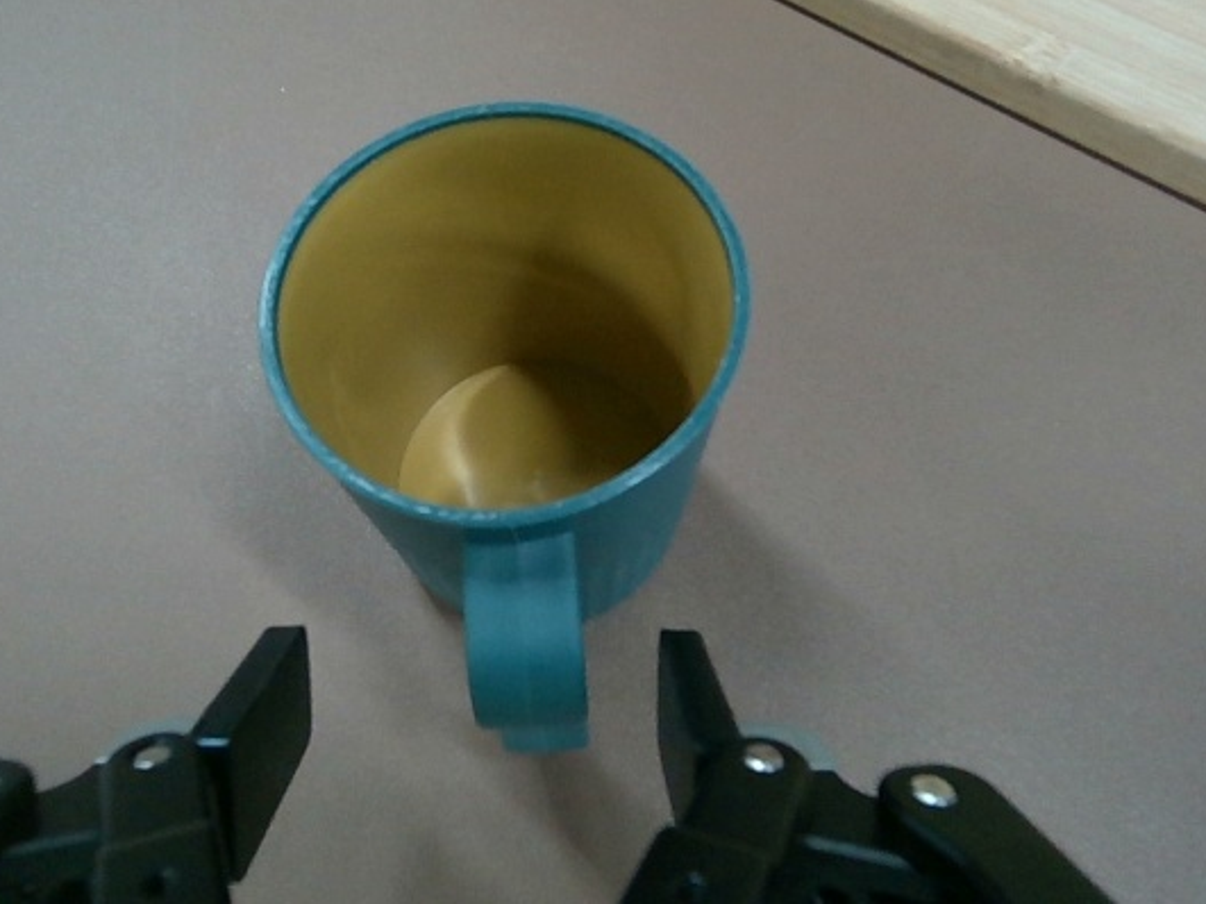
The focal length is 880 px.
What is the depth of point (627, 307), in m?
0.21
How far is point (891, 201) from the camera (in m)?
0.27
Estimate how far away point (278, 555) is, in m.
0.23
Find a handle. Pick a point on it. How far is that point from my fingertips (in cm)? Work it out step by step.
Where the fingertips would meet: at (481, 701), depth ≈ 16.4 cm
Handle: at (530, 666), depth ≈ 13.1 cm
Forward = object depth - fingertip depth = 13.1 - 16.4 = -3.3 cm
Right of the fingertips ≈ 0.9 cm
Down from the fingertips ≈ -1.8 cm
Total distance = sqrt(forward^2 + right^2 + down^2) = sqrt((-3.3)^2 + 0.9^2 + (-1.8)^2) = 3.9 cm
